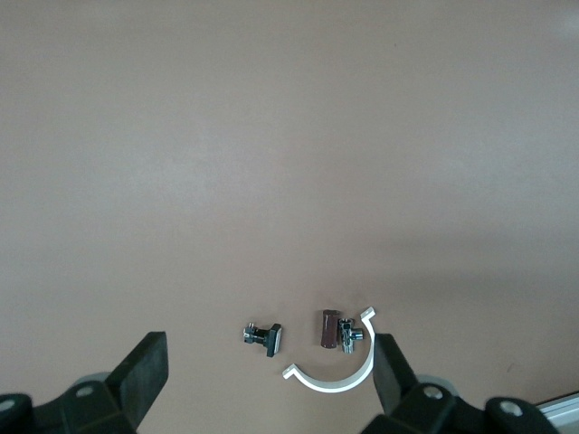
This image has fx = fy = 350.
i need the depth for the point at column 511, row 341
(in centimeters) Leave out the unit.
61.9
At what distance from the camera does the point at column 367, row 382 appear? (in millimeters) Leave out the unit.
634
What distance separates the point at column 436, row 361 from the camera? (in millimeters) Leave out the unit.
626
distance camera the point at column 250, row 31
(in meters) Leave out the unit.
0.602
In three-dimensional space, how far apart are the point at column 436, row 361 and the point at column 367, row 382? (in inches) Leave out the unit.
5.1
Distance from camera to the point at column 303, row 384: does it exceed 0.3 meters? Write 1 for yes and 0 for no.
1
